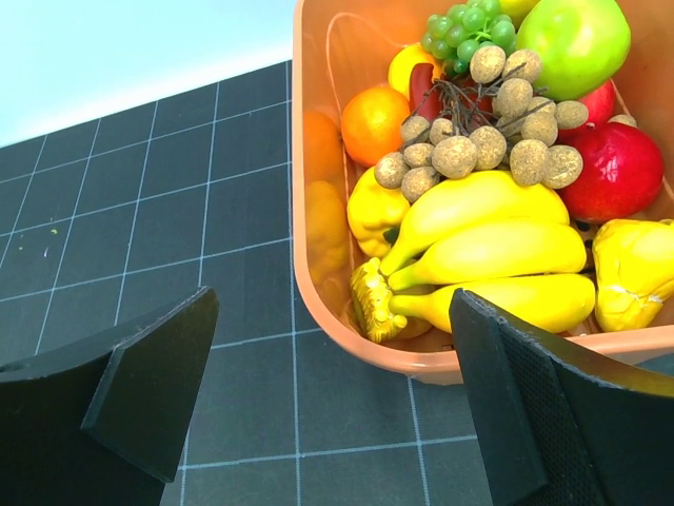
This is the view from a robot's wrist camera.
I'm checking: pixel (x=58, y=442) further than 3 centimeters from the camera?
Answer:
yes
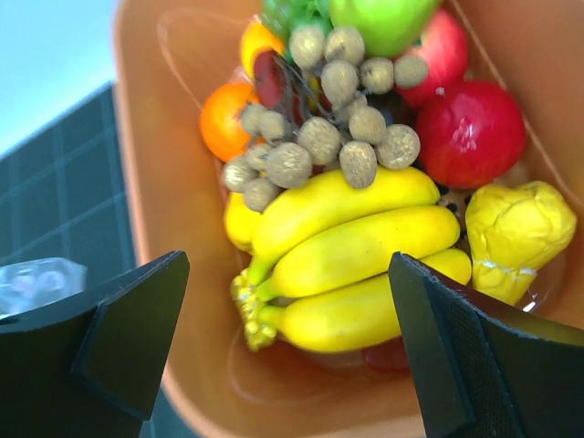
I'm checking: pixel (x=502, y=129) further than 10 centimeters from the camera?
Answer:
yes
